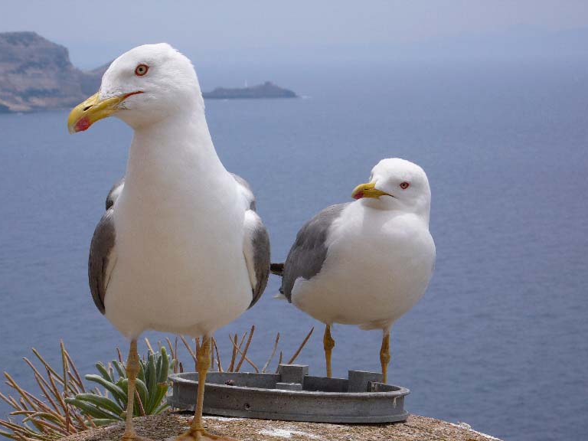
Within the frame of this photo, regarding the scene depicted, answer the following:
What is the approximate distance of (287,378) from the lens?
4.02m

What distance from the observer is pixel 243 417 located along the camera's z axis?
11.9 ft

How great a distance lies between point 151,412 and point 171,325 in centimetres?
144

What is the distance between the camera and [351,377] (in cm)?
403

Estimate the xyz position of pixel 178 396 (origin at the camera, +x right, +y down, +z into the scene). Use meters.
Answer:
(-0.47, 0.72, 3.66)

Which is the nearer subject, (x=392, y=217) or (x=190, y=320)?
(x=190, y=320)

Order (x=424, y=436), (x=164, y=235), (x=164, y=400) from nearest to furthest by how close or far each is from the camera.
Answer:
(x=164, y=235) → (x=424, y=436) → (x=164, y=400)

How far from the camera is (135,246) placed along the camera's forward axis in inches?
115

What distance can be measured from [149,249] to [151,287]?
14cm

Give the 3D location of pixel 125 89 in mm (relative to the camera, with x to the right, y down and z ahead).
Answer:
(-509, -398, 2724)

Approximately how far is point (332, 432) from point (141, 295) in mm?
1007

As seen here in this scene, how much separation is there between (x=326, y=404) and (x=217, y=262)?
91 cm

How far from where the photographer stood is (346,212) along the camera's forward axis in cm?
431

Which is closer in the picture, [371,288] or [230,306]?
[230,306]

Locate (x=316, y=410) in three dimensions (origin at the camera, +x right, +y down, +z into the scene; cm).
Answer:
(9, 75, 356)

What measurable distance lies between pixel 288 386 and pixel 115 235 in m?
1.27

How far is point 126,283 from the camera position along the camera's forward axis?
2.99 meters

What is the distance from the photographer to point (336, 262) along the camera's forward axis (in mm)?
4192

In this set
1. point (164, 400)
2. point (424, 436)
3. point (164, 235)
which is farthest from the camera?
point (164, 400)

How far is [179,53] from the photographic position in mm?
2867

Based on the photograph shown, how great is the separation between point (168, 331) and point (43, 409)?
1.72 m

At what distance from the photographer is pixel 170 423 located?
357 cm

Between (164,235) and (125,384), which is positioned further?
(125,384)
